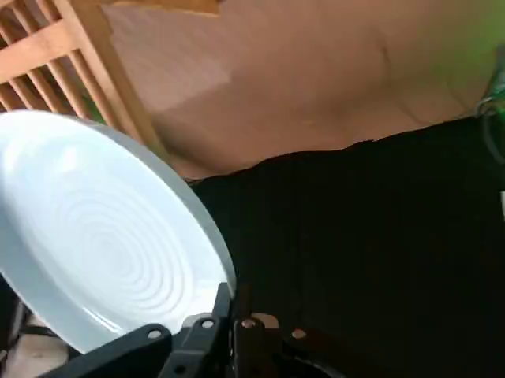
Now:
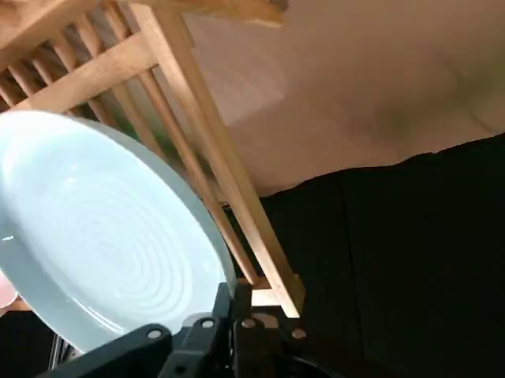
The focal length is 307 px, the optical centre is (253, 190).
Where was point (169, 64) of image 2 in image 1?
[89, 49]
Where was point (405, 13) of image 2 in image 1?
[329, 13]
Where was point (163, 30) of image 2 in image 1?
[82, 21]
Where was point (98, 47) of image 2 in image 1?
[32, 27]
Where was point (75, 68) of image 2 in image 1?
[13, 42]
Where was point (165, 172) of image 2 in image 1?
moved
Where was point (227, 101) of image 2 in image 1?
[178, 82]
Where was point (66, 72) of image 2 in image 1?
[6, 45]
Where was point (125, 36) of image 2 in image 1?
[54, 20]
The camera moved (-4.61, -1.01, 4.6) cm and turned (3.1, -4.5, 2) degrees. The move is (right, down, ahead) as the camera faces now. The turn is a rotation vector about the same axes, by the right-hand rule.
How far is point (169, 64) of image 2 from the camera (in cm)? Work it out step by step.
Same point in image 1: (89, 49)
Lens distortion: small
Without the rotation = (89, 49) rotated by (-3.1, 4.5, -2) degrees = (118, 78)
Shift in x = 118 − 169 = -51 px
Pixels from centre = 118 − 253 = -135 px
Depth = (focal length × move right − pixels from centre × move ahead) ÷ shift = (307 × (-4.61) − (-135) × 4.6) ÷ (-51) = (-1415.27 − (-621)) ÷ (-51) = -794.27 ÷ (-51) = 15.6 cm
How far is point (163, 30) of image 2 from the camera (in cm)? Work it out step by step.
Same point in image 1: (82, 21)
Lens distortion: small
Without the rotation = (82, 21) rotated by (-3.1, 4.5, -2) degrees = (111, 53)
Shift in x = 111 − 163 = -52 px
Pixels from centre = 111 − 253 = -142 px
Depth = (focal length × move right − pixels from centre × move ahead) ÷ shift = (307 × (-4.61) − (-142) × 4.6) ÷ (-52) = (-1415.27 − (-653.2)) ÷ (-52) = -762.07 ÷ (-52) = 14.7 cm
